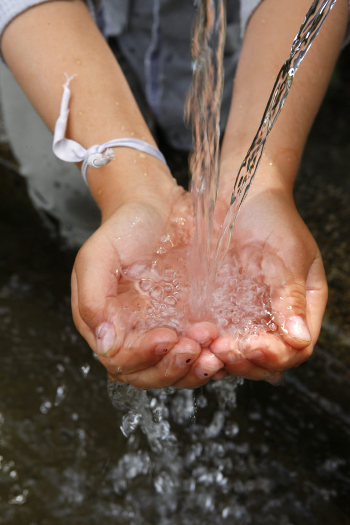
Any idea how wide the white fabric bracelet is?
6 centimetres

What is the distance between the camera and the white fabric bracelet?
43 centimetres

